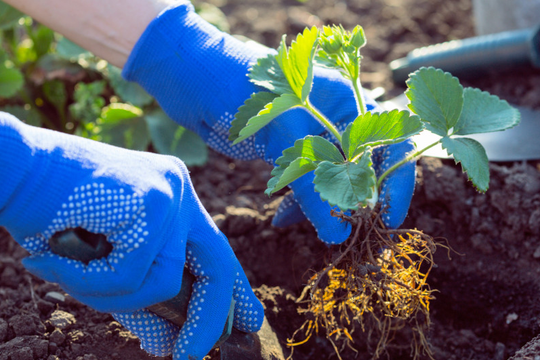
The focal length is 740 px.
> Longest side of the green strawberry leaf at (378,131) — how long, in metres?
0.057m.
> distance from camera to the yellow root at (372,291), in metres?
0.588m.
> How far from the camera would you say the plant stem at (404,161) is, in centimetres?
56.3cm.
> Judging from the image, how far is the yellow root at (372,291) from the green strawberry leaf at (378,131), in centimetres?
13.9cm.
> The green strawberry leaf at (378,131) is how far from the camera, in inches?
20.5in.
